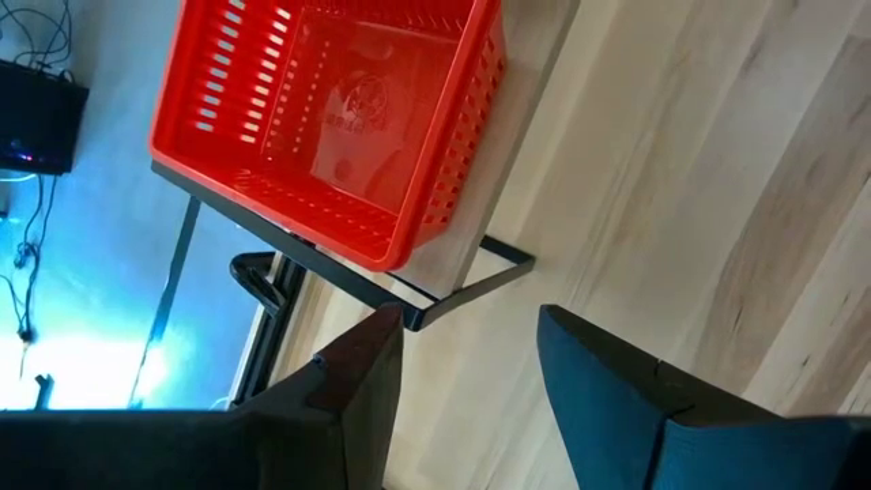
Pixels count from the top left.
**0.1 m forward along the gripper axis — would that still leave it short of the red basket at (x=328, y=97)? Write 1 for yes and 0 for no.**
1

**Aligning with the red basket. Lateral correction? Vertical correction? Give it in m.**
Left 0.071 m and up 0.051 m

